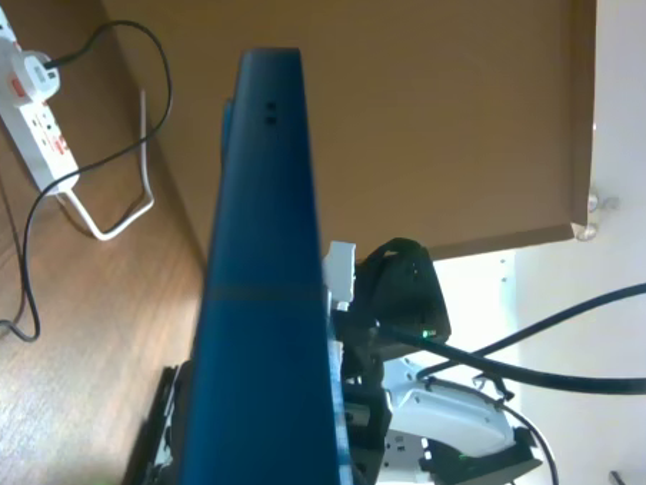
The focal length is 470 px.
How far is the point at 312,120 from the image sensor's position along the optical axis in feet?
2.862

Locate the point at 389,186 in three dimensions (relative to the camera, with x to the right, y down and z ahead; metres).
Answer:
(0.129, -0.111, 0.939)

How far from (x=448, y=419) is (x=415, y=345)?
152 millimetres

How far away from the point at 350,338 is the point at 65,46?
1.977 ft

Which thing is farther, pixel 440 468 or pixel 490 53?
pixel 490 53

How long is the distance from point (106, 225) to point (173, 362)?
259 mm

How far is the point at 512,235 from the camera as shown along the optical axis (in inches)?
39.19

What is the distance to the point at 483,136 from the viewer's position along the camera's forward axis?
0.900 meters

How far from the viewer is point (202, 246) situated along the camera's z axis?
3.304 ft

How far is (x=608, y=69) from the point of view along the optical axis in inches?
89.27

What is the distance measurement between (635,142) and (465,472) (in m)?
2.533

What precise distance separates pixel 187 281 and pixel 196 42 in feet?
1.444

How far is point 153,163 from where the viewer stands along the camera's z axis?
83.3 cm

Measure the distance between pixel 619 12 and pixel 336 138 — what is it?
1.970 metres

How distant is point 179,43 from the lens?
80.0 cm

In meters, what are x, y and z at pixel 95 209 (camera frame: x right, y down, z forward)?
(-0.311, -0.045, 0.604)

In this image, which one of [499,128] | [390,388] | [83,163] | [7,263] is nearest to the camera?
[390,388]

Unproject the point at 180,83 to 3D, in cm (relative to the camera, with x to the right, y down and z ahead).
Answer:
(-26.4, -29.4, 83.4)

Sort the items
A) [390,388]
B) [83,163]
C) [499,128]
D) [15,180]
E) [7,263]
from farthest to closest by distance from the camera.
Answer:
[499,128] > [83,163] > [15,180] > [7,263] > [390,388]

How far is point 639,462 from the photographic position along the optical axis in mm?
3138

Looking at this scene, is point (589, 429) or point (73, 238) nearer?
point (73, 238)

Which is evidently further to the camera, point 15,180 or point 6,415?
point 15,180

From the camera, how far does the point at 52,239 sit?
19.63 inches
